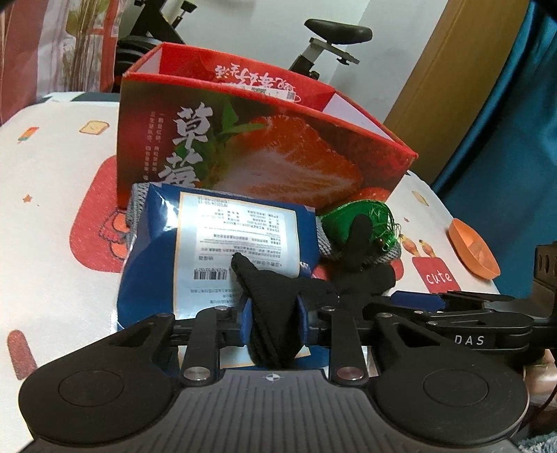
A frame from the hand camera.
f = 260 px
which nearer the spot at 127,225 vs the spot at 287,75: the spot at 127,225
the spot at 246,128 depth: 19.1 cm
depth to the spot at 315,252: 20.3 cm
